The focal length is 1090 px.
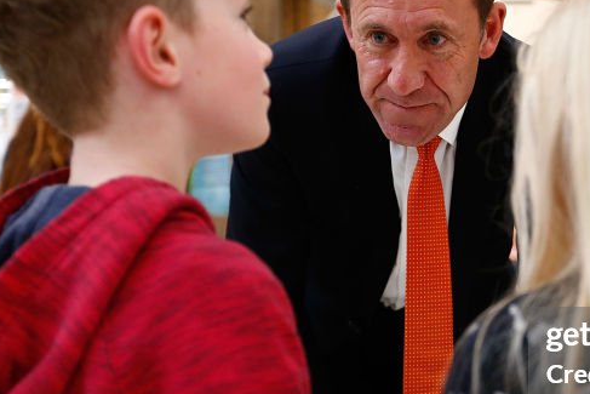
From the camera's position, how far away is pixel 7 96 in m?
8.82

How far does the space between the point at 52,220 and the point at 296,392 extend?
26 cm

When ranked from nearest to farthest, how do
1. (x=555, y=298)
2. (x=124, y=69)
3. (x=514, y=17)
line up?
(x=555, y=298) < (x=124, y=69) < (x=514, y=17)

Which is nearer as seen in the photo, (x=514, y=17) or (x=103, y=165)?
(x=103, y=165)

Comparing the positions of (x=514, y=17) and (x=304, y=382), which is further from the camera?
(x=514, y=17)

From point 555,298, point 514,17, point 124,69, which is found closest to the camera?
point 555,298

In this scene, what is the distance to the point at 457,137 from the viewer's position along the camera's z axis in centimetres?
166

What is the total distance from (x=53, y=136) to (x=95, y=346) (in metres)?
2.79

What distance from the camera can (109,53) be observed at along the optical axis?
101 centimetres

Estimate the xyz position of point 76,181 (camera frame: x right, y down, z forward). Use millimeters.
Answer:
(-201, -14, 1034)

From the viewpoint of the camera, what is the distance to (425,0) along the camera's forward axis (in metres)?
1.56

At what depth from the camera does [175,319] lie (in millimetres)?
879

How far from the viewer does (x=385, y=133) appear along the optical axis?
165cm

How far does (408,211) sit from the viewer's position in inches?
64.5

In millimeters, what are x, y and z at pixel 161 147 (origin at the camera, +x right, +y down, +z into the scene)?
(-123, -46, 1029)

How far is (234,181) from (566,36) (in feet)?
3.34

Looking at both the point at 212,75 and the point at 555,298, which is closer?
the point at 555,298

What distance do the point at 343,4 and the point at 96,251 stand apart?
0.89 metres

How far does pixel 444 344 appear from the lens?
1579 mm

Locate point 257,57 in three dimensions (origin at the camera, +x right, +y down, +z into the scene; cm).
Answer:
(-4, -14, 107)

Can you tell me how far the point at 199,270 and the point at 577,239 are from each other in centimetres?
31

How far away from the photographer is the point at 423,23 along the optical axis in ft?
5.12

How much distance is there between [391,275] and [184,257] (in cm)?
85
